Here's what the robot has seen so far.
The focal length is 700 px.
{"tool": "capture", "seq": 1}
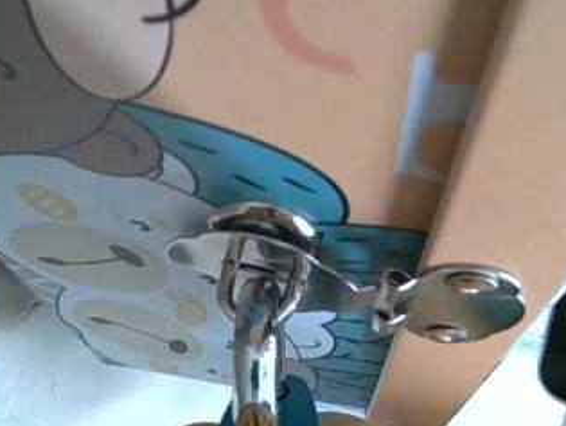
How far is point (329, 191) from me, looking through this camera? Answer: 6.7cm.
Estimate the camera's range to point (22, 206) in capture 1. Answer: 8.5cm.
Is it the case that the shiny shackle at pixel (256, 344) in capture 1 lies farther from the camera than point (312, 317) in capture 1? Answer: No.
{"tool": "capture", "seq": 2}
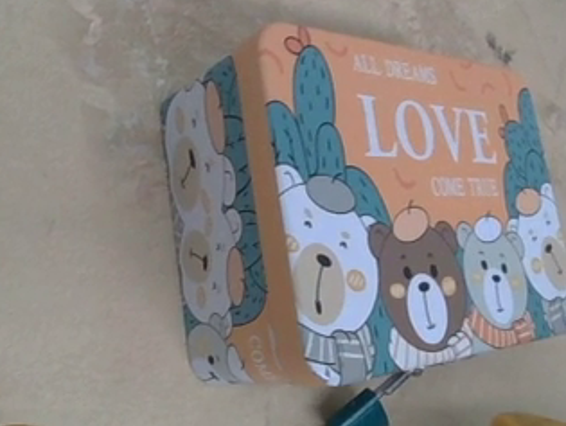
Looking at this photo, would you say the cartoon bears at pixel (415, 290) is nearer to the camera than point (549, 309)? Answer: Yes.
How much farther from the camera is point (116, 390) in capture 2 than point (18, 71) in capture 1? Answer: 19.7cm.
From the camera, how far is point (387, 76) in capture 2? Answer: 28.2cm.
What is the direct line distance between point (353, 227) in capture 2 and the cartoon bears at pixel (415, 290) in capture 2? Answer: 3.7cm.
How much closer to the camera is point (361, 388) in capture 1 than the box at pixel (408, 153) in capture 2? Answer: 17.0cm.
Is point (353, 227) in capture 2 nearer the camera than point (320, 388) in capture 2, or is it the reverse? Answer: Point (353, 227) in capture 2.
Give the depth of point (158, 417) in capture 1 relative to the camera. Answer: 25.2cm.
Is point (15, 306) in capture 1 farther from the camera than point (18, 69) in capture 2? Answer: No.
